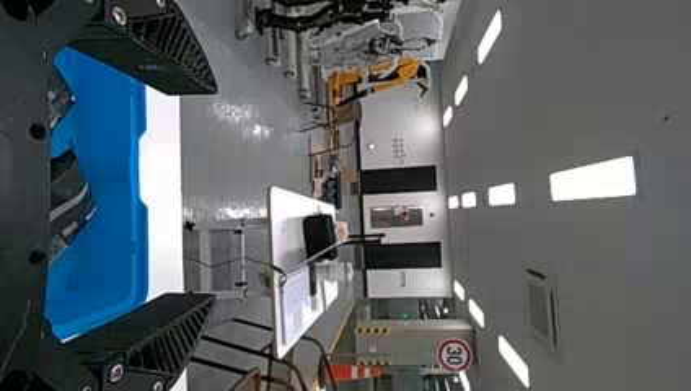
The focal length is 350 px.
> What distance is there between point x=543, y=206 and point x=623, y=219?
1. 136 cm
2. 68 cm
1. 136 cm
> Is the separation between point x=338, y=277 and the camera under 100 cm?
1. Yes
2. No
2. No
> Find the distance between point x=585, y=62 and the camera.
1. 281 cm
2. 467 cm
1. 281 cm
> What's the depth to point x=515, y=238?
1. 676 cm
2. 470 cm
2. 470 cm
> Estimate the distance from the camera to point x=543, y=206.
1. 579 cm
2. 379 cm
2. 379 cm
> Tell me how far into the scene point x=623, y=219 sits, measured from the camera.
1. 115 cm
2. 244 cm
2. 244 cm
> What's the extra depth of point x=452, y=61 beyond point x=499, y=320?
1. 57 cm
2. 186 cm
3. 103 cm
2. 186 cm
> What is the distance between point x=452, y=61 and point x=515, y=238, measured point to point?
1. 2752 cm
2. 809 cm
3. 438 cm
4. 1492 cm
3. 438 cm
